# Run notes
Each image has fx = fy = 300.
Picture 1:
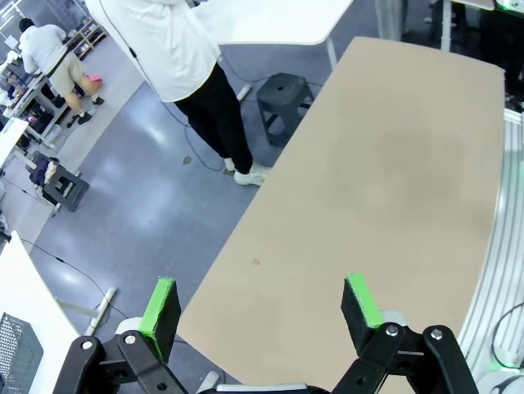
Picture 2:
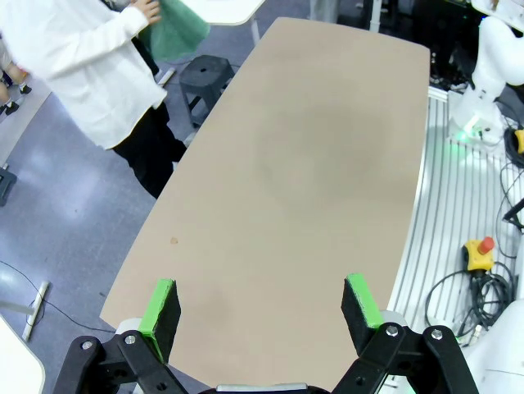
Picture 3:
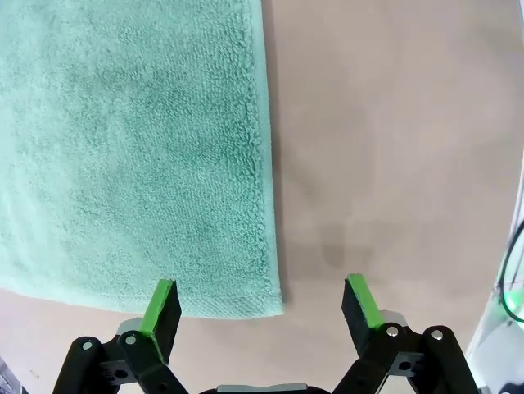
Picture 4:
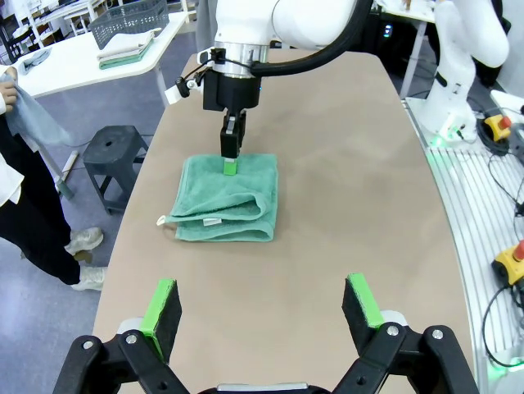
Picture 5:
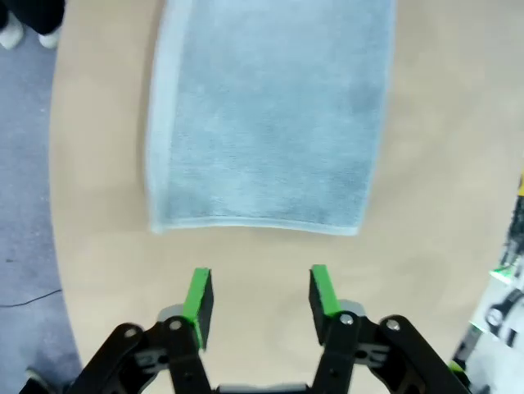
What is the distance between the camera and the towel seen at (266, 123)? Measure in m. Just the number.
0.22
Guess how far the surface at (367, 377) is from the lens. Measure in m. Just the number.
0.36
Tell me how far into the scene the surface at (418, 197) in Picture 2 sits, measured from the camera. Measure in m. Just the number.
0.78
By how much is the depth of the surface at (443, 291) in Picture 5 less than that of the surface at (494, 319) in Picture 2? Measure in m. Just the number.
0.22
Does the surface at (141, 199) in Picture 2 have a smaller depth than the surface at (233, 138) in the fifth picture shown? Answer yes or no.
No
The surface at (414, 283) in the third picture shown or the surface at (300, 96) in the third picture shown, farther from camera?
surface at (414, 283) in the third picture shown
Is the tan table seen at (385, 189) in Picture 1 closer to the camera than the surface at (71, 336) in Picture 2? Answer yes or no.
Yes
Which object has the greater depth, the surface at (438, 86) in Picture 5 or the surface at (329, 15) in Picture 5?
surface at (438, 86) in Picture 5
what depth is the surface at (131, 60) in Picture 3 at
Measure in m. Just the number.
0.13
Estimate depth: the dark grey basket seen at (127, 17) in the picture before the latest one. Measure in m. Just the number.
0.91
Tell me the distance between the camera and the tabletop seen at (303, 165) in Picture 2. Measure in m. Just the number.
0.72
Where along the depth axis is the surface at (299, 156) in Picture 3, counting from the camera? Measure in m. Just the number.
0.14
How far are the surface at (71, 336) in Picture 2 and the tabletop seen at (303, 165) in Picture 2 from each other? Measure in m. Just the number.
1.79
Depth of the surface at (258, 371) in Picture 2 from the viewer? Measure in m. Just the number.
0.53
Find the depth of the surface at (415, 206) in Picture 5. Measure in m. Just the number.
0.29
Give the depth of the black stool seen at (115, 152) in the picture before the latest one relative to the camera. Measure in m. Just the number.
1.31
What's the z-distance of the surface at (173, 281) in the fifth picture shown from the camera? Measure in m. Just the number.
0.24
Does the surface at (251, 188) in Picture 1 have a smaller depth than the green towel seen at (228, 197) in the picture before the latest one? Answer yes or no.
No
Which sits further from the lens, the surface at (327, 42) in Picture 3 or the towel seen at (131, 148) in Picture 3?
towel seen at (131, 148) in Picture 3
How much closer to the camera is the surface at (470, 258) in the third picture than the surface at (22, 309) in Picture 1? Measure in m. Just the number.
0.80
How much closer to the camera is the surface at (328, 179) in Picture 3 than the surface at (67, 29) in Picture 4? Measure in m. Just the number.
2.81
